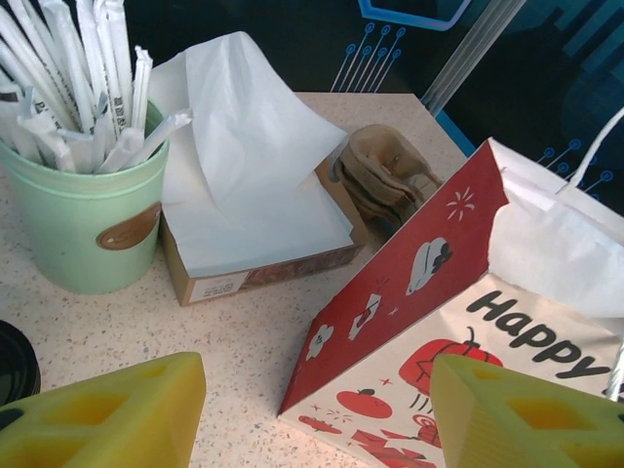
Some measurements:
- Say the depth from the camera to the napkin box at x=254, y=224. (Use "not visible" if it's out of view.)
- 42 cm.
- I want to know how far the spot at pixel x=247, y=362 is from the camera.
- 36 cm.
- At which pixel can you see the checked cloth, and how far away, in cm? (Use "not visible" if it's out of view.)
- not visible
